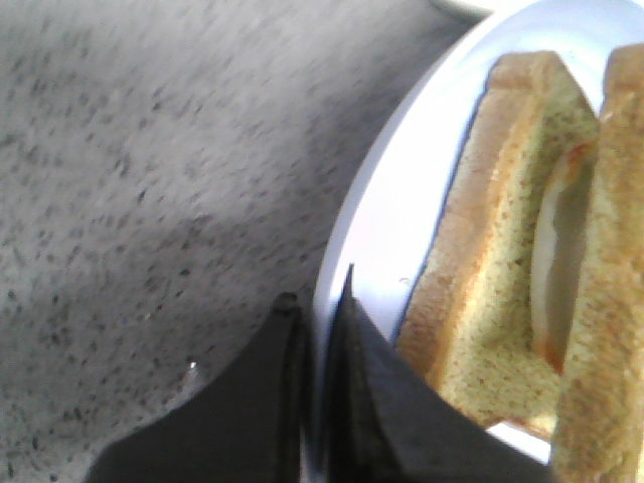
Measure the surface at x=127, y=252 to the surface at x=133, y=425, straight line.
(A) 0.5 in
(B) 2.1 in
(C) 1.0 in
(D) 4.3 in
(B)
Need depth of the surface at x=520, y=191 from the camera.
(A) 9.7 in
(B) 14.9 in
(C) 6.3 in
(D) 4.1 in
(C)
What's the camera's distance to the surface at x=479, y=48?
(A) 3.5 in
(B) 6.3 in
(B)
